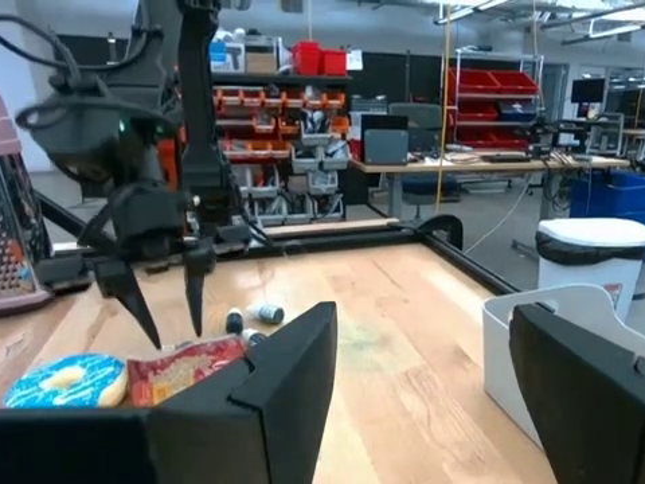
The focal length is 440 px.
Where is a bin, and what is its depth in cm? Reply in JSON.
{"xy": [590, 249], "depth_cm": 162.3}
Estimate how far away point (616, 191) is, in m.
2.660
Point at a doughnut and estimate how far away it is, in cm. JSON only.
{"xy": [79, 381], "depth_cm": 35.3}
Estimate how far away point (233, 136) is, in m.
2.192
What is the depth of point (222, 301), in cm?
56.1
